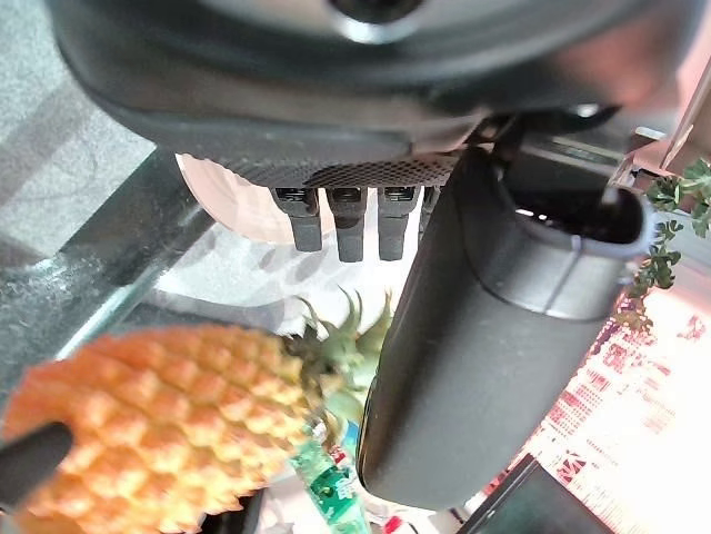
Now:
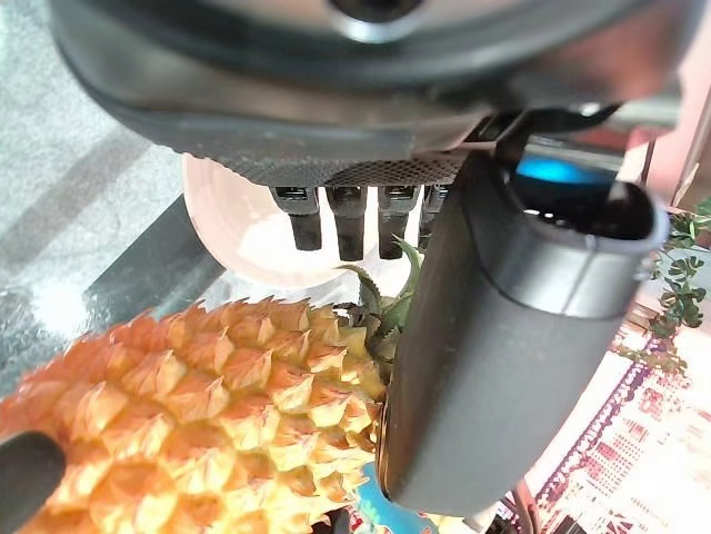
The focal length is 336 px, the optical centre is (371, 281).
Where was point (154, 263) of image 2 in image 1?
[141, 212]
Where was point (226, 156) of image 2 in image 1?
on the gripper
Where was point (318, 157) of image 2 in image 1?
on the gripper
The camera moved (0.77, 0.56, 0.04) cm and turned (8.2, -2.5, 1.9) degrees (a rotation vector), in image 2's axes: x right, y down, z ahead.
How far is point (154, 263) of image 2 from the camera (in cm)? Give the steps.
Same point in image 1: (141, 212)
Lens distortion: small
Corrected for the turn = (141, 212) rotated by (-8.2, 2.5, -1.9) degrees = (164, 269)
Shift in x = 164 - 154 = 10 px
Pixels from centre = 164 - 371 = -207 px
Depth = (focal length · move right - pixels from centre · move ahead) / shift = (336 · 0.77 - (-207) · 0.04) / 10 = (258.72 - (-8.28)) / 10 = 267 / 10 = 26.7 cm
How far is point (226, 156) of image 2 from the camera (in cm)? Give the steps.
Same point in image 1: it moves with the camera, so can't triangulate
Estimated depth ≈ 6.6 cm
